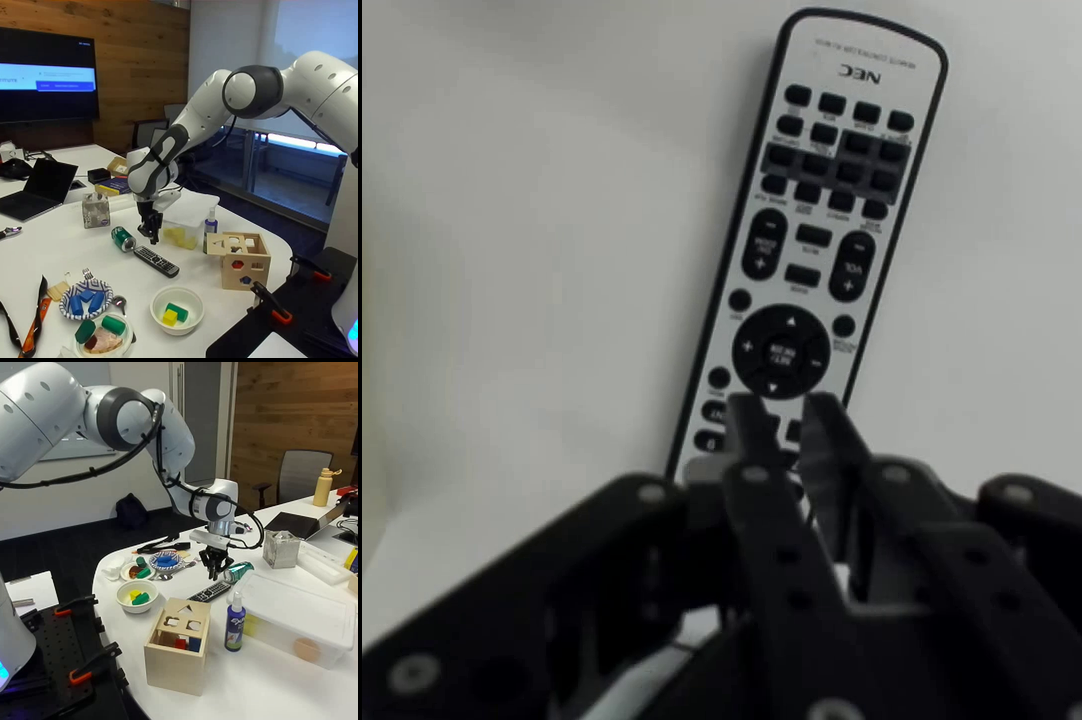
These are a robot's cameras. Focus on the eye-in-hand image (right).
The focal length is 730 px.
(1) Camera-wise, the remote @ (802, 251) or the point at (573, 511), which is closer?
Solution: The point at (573, 511) is closer to the camera.
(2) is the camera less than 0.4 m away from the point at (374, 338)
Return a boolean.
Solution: true
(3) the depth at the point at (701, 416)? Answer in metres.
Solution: I'd say 0.238 m.
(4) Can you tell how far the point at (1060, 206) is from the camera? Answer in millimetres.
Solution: Depth: 255 mm.
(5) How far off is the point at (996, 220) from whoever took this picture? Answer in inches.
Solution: Somewhere near 10.0 in.
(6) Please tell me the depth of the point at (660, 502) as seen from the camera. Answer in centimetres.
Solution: Around 11.6 cm.
